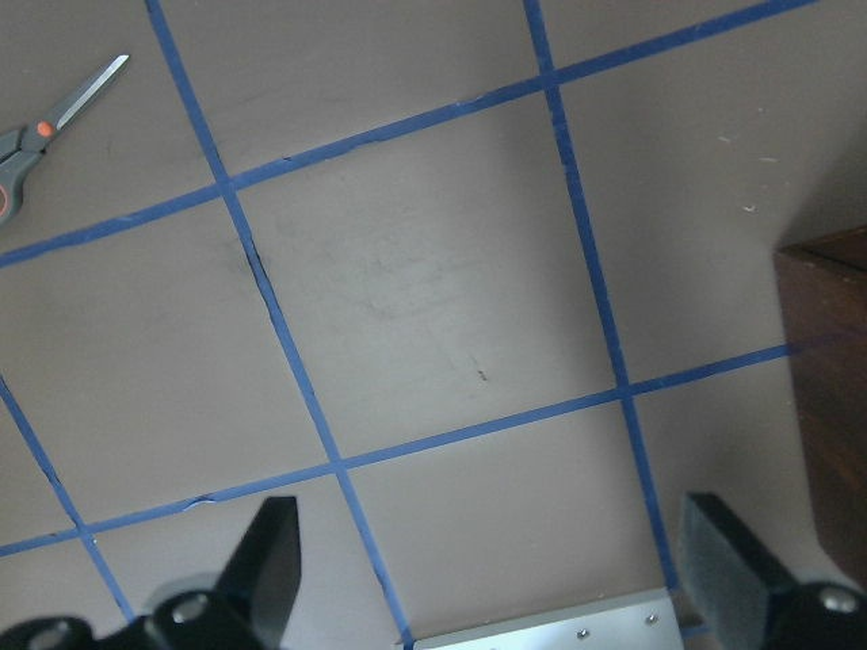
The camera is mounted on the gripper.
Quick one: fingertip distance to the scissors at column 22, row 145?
roughly 44.2 cm

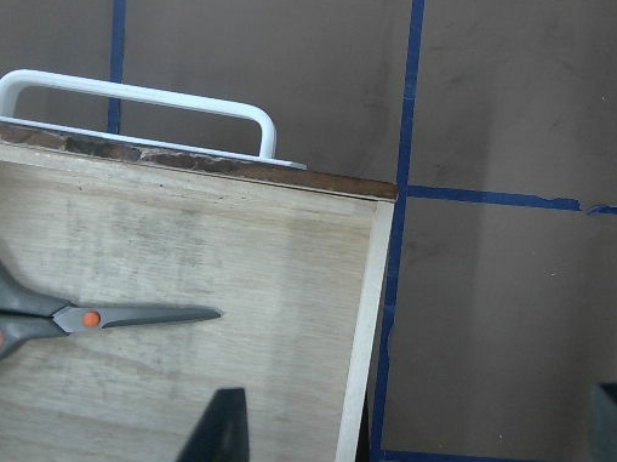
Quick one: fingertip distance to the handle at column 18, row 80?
roughly 30.2 cm

